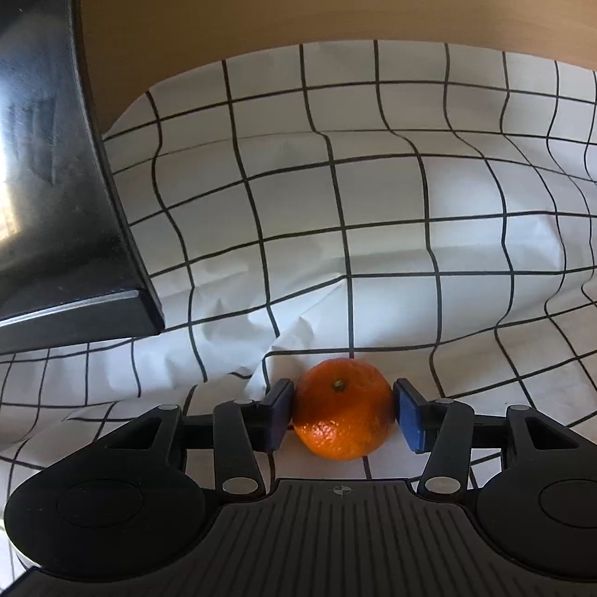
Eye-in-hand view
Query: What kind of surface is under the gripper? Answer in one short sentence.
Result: It is a wrinkled white cloth with a grid of black lines.
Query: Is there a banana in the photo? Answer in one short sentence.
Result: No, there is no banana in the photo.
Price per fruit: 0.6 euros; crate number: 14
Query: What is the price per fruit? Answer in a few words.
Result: 0.6 euros
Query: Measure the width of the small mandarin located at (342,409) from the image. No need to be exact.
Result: The small mandarin located at (342,409) is approximately 38 mm in width.
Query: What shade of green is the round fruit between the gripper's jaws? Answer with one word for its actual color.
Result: Orange
